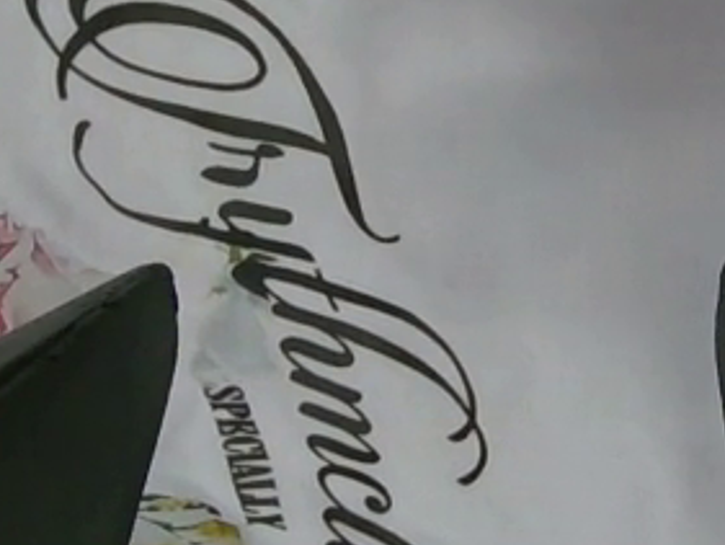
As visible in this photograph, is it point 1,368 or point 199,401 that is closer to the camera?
point 1,368

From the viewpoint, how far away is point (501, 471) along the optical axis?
241 millimetres

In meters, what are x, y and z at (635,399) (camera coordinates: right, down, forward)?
(0.060, 0.028, 0.223)

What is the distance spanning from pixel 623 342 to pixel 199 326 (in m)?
0.098

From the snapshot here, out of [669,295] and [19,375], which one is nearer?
[19,375]

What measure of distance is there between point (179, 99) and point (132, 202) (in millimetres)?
29

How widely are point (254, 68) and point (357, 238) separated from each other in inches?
1.68

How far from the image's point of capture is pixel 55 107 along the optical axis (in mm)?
230

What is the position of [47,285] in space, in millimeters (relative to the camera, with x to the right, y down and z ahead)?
(-74, 2, 252)

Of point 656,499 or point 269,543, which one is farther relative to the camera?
point 269,543

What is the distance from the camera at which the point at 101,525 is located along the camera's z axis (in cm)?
12.8

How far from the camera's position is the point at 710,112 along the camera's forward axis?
19.1 cm

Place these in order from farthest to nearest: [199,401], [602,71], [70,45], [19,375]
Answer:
[199,401], [70,45], [602,71], [19,375]

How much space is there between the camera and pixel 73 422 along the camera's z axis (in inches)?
4.64

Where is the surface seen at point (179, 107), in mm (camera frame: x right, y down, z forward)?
(-39, -36, 222)

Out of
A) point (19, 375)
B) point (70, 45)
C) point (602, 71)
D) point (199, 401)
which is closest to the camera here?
point (19, 375)

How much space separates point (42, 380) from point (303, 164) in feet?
0.383

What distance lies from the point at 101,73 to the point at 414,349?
0.300ft

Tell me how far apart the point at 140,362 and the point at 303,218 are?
0.092m

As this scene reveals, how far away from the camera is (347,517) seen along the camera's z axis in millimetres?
259

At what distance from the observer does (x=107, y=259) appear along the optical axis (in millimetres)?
244

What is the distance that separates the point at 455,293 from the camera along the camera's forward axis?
224 millimetres

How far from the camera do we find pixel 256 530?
268 millimetres
